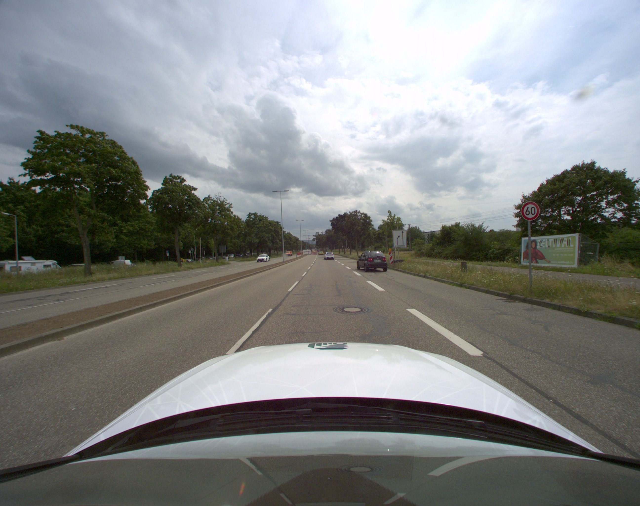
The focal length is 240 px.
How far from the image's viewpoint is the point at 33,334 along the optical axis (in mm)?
4458

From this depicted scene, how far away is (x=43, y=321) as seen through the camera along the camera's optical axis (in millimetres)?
5333

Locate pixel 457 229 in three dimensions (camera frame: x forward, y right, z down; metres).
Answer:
(38.37, 21.29, -3.56)

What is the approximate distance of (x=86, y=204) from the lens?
20426mm

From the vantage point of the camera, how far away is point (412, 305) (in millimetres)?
6905

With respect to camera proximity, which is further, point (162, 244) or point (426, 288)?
point (162, 244)

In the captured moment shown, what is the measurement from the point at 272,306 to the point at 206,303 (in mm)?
2291

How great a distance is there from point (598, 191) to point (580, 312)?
3134cm

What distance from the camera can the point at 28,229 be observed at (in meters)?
32.0

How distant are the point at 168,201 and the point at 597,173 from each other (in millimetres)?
49373

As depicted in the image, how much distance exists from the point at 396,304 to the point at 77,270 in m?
30.6

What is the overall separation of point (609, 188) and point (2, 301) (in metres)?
48.6

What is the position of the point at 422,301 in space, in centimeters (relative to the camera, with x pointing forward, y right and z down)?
(745, 304, 153)

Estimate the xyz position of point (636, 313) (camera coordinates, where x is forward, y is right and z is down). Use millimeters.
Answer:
(5009, 6523, 1274)

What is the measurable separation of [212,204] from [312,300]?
130 feet

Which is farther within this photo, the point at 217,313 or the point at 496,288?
the point at 496,288

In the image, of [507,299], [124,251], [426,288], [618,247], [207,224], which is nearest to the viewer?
[507,299]

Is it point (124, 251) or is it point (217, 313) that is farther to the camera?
point (124, 251)

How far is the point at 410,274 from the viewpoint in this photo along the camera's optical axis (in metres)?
15.9

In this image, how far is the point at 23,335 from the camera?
445cm

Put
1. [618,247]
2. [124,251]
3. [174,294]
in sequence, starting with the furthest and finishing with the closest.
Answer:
[124,251] → [618,247] → [174,294]

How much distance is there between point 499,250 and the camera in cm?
3309

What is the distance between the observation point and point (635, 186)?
965 inches
